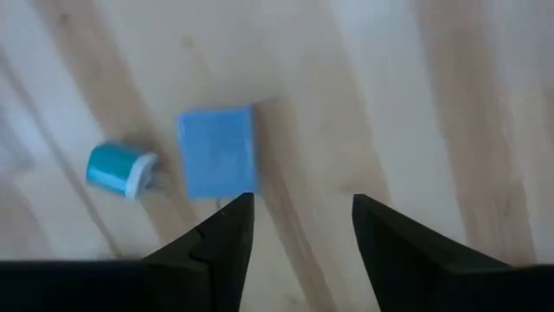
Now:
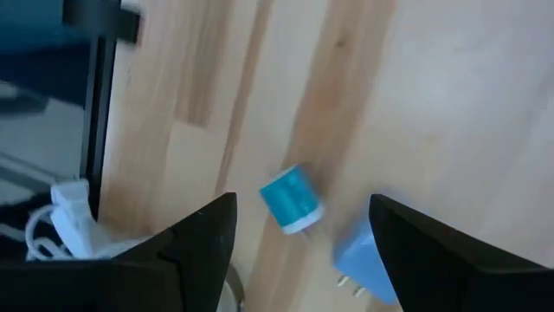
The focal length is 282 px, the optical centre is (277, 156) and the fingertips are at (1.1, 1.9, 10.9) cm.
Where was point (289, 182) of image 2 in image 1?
[93, 159]
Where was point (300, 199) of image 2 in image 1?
[113, 164]
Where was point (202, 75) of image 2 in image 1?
out of view
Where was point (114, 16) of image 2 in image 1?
out of view
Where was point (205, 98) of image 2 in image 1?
[16, 141]
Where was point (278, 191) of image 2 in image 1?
[92, 171]
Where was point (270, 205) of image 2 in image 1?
[104, 186]
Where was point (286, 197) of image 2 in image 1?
[99, 171]
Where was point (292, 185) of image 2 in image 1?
[99, 159]
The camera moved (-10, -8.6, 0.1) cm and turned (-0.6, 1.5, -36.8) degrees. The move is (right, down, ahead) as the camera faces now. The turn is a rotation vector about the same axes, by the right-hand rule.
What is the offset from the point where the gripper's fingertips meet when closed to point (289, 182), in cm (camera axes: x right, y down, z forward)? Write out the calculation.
Same point in image 1: (93, 159)
Lens distortion: small
With the camera's turn undone = (93, 159) rotated by (0.6, -1.5, 36.8) degrees = (119, 41)
Parallax in x = 119 - 289 = -170 px
Pixels from centre = 119 - 277 = -158 px
Depth = (focal length × move right - pixels from centre × move ahead) / parallax = (282 × (-10) - (-158) × 0.1) / (-170) = (-2820 - (-15.8)) / (-170) = -2804.2 / (-170) = 16.5 cm
Right of the camera = (x - centre x) × depth / focal length = (289 - 277) × 16.5 / 282 = 0.7 cm
Down from the camera = (y - centre y) × depth / focal length = (182 - 156) × 16.5 / 282 = 1.5 cm
Offset = (right, down, depth) - fingertips = (0.7, 1.5, 16.5) - (1.1, 1.9, 10.9) = (-0.4, -0.4, 5.6) cm
Would the fingertips close on that exact spot? no
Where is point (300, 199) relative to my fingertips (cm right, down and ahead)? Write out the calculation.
Same point in image 1: (113, 164)
Lens distortion: small
With the camera's turn undone = (113, 164) rotated by (0.6, -1.5, 36.8) degrees = (133, 58)
Parallax in x = 133 - 300 = -167 px
Pixels from centre = 133 - 277 = -144 px
Depth = (focal length × move right - pixels from centre × move ahead) / parallax = (282 × (-10) - (-144) × 0.1) / (-167) = (-2820 - (-14.4)) / (-167) = -2805.6 / (-167) = 16.8 cm
Right of the camera = (x - centre x) × depth / focal length = (300 - 277) × 16.8 / 282 = 1.4 cm
Down from the camera = (y - centre y) × depth / focal length = (199 - 156) × 16.8 / 282 = 2.6 cm
Offset = (right, down, depth) - fingertips = (1.4, 2.6, 16.8) - (1.1, 1.9, 10.9) = (0.3, 0.7, 5.9) cm
Would the fingertips close on that exact spot? no
